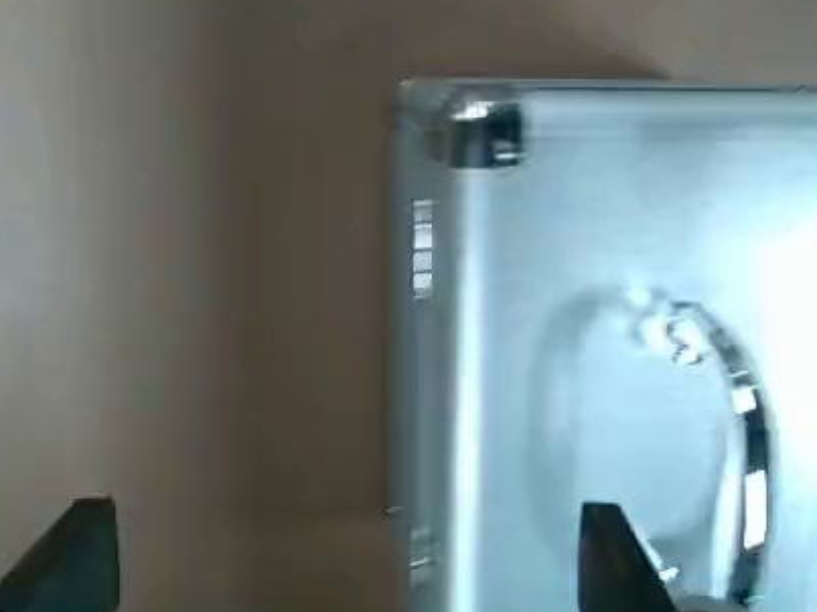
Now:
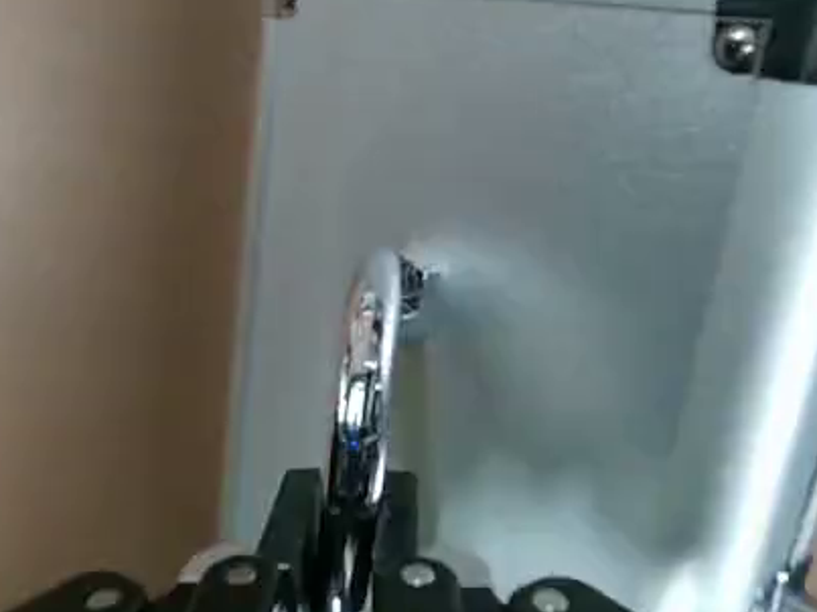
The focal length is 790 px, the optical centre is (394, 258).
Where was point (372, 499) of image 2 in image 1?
moved
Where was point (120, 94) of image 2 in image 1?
[215, 213]
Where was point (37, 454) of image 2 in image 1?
[182, 545]
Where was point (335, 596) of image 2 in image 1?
moved
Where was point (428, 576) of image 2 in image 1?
on the gripper
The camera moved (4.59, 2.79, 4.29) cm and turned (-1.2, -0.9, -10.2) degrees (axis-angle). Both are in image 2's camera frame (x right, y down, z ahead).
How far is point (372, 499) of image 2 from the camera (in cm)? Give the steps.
In image 1: it moved, so can't triangulate
Depth ≈ 13.2 cm
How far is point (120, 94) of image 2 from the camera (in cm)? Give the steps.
In image 1: (215, 213)
Lens distortion: small
Without the rotation = (215, 213) rotated by (1.2, 0.9, 10.2) degrees = (240, 167)
Disparity in x = 240 − 120 = 120 px
Pixels from centre = 240 − 394 = -154 px
Depth = (focal length × move right − pixels from centre × move ahead) / disparity = (790 × 4.59 − (-154) × 4.29) / 120 = (3626.1 − (-660.66)) / 120 = 4286.76 / 120 = 35.7 cm
